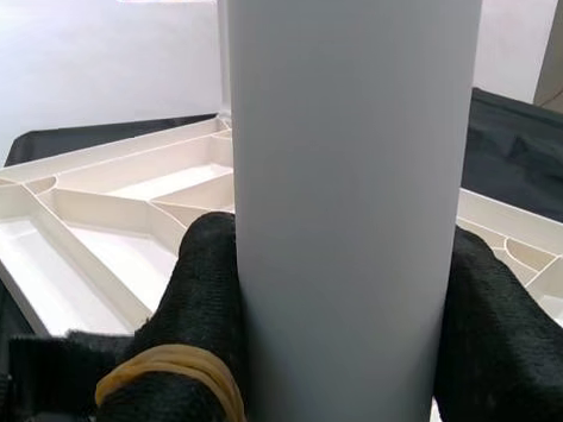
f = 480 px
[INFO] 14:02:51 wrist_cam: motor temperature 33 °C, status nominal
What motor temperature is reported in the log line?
33 °C
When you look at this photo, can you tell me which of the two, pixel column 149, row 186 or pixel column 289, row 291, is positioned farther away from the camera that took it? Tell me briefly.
Looks like pixel column 149, row 186.
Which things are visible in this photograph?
A smooth grey cylindrical object, dark fabric-covered gripper fingers, a rubber band, and a pale tray with compartments are visible.
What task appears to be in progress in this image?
A gripper appears to be holding a smooth grey cylindrical object above or near a compartmented tray.
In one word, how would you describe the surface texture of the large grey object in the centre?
Smooth
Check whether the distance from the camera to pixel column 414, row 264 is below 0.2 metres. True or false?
true
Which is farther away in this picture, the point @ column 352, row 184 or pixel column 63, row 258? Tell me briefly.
Pixel column 63, row 258, by depth.
